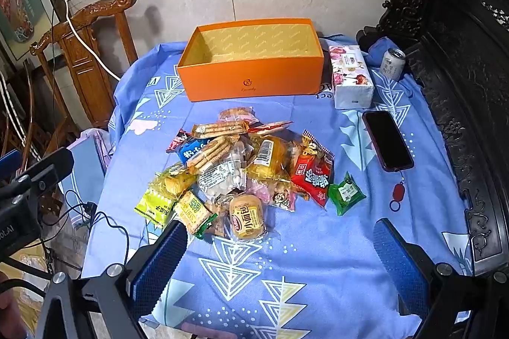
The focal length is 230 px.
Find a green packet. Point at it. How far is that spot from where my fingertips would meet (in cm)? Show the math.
Where the fingertips would meet: at (283, 219), depth ≈ 12.9 cm
Green packet: at (345, 194), depth ≈ 39.4 cm
Ahead = object depth - fingertip depth = 39.4 - 12.9 = 26.5 cm
Right of the fingertips ≈ 11.2 cm
Down from the fingertips ≈ 3.2 cm
Total distance = sqrt(ahead^2 + right^2 + down^2) = sqrt(26.5^2 + 11.2^2 + 3.2^2) = 28.9 cm
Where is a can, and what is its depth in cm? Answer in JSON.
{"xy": [393, 60], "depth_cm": 54.6}
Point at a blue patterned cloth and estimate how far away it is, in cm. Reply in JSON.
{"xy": [312, 283], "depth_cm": 33.8}
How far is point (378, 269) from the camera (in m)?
0.340
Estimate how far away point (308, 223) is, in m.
0.398
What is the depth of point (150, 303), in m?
0.067
